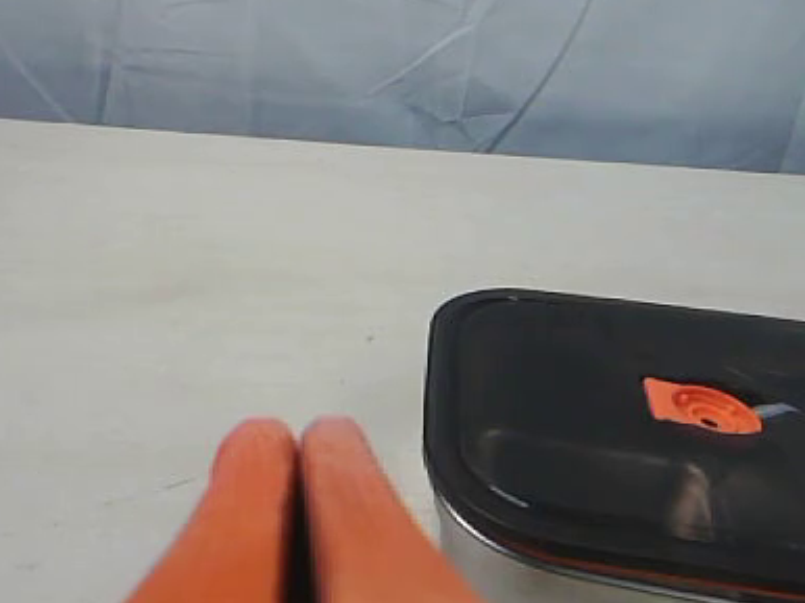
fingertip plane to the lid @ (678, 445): 0.179 m
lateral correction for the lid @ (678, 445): Right
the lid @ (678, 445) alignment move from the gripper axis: Right 0.122 m / down 0.106 m
